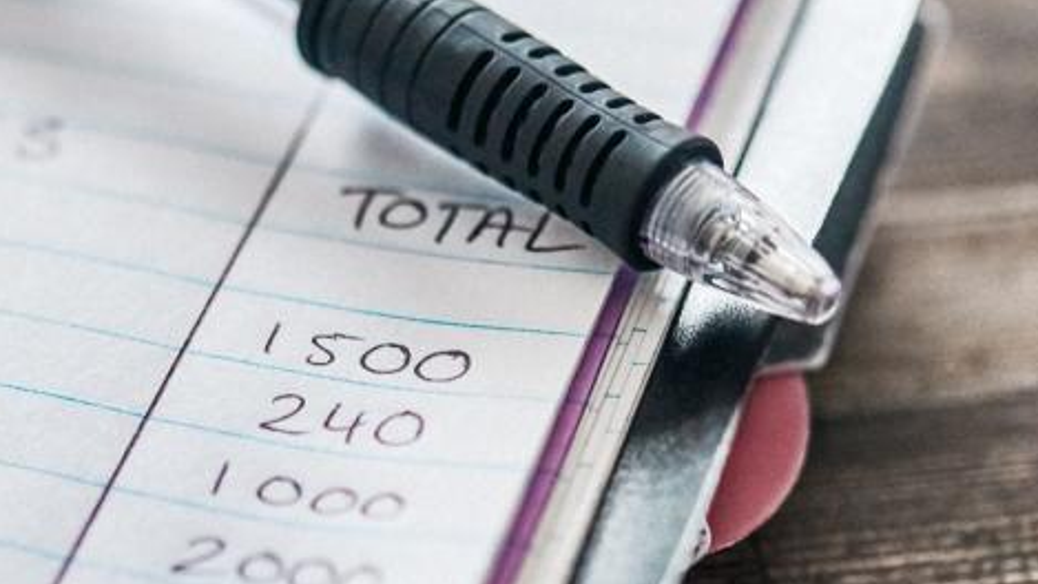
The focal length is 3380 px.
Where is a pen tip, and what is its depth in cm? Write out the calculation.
Position in the image: (740, 246)
Edges: (658, 197), (839, 308)
Apparent size = sqrt((839 - 658)^2 + (308 - 197)^2) = 212 px
Actual size ≈ 1.6 cm
Distance from the camera = focal length * actual size / apparent size = 3380 * 1.6 / 212 = 25.5 cm
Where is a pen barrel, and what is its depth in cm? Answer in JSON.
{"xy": [494, 96], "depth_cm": 27.0}
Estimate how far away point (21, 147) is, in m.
0.282
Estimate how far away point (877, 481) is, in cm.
27.4
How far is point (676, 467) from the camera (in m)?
0.253
